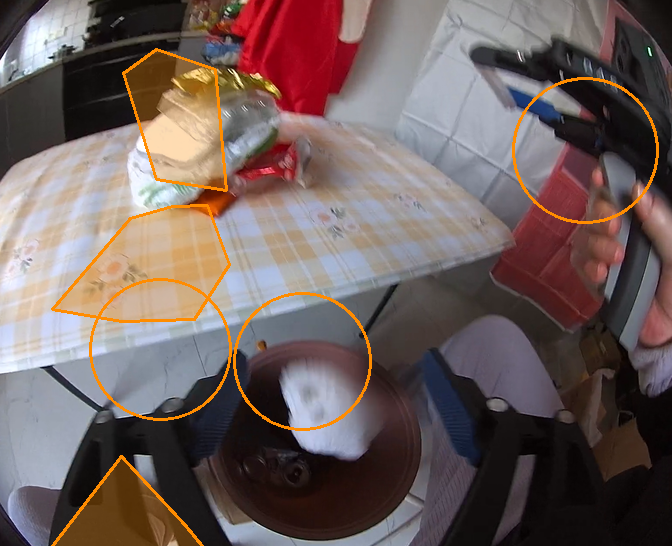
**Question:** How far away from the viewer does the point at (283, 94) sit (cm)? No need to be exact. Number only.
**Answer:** 61

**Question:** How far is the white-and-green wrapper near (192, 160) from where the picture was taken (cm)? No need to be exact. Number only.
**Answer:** 24

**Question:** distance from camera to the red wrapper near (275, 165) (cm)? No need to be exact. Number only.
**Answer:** 29

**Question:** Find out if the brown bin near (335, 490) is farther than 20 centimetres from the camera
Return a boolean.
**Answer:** True

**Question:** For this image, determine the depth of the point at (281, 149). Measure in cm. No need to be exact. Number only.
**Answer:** 30

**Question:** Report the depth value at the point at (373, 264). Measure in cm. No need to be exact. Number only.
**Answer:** 32

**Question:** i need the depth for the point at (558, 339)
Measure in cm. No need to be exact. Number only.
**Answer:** 98

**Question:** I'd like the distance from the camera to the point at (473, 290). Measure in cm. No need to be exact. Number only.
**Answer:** 107

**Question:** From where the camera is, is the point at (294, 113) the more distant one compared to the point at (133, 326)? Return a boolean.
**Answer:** True

